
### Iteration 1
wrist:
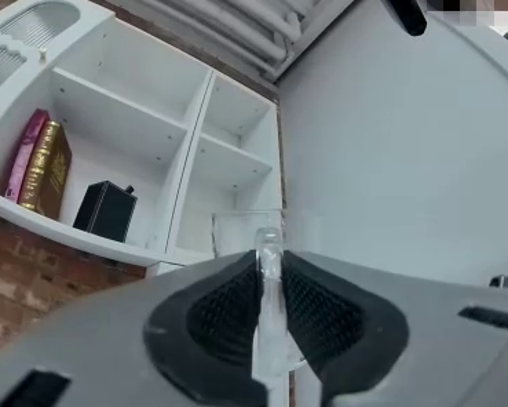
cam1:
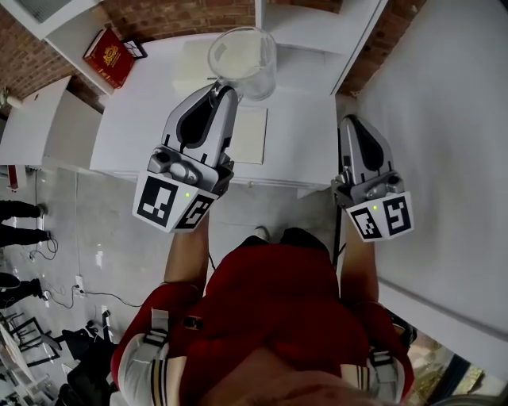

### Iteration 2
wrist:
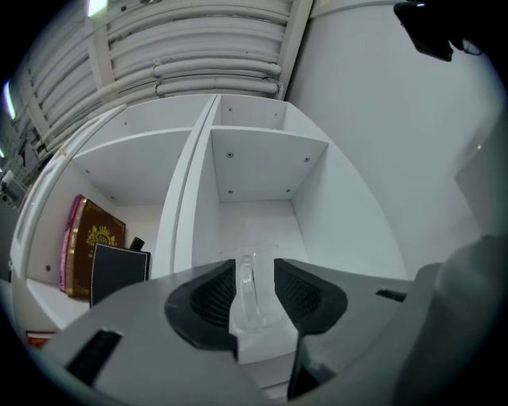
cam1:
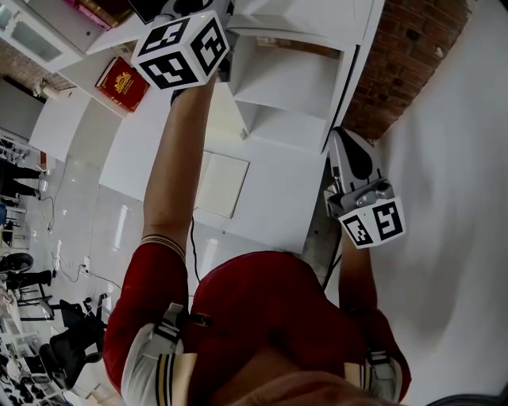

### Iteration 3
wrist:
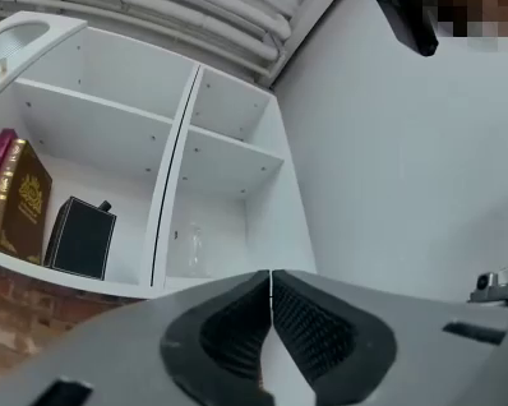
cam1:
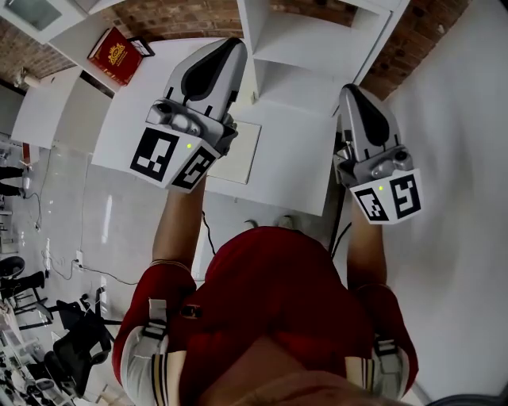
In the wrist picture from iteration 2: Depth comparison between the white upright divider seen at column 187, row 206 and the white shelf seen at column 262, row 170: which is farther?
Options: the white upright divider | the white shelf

the white shelf

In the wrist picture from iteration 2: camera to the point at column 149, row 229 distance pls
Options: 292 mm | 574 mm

292 mm

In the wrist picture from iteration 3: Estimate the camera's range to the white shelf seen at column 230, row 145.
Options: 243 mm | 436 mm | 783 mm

436 mm

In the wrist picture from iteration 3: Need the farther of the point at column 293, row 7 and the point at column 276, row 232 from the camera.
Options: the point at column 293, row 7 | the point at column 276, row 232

the point at column 293, row 7

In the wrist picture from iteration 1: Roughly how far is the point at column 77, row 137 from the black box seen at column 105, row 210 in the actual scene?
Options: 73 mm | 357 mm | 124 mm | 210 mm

357 mm

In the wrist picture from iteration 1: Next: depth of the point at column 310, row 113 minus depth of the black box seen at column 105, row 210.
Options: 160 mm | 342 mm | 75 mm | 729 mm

729 mm

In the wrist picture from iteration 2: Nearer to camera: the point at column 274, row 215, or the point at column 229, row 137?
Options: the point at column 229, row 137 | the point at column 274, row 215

the point at column 229, row 137

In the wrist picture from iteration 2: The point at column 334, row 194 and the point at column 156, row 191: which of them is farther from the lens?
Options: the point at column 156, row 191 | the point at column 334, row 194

the point at column 156, row 191

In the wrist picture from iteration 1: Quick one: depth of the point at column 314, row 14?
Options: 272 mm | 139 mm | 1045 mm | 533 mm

1045 mm

